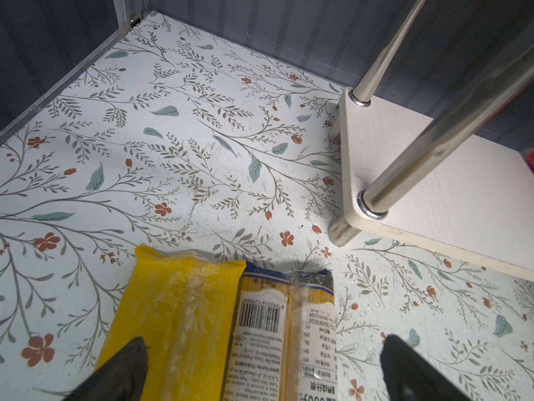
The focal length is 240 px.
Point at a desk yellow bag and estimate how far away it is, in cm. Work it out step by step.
Position in the image: (177, 303)
Opposite edges: (110, 328), (227, 350)
Apparent span = √((227 - 110)² + (350 - 328)²) = 119 px
Actual span ≈ 8.0 cm
Depth = focal length · actual span / apparent span = 240 · 8.0 / 119 = 16.1 cm
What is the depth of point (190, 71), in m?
0.35
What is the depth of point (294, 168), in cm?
30.9
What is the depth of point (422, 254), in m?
0.29
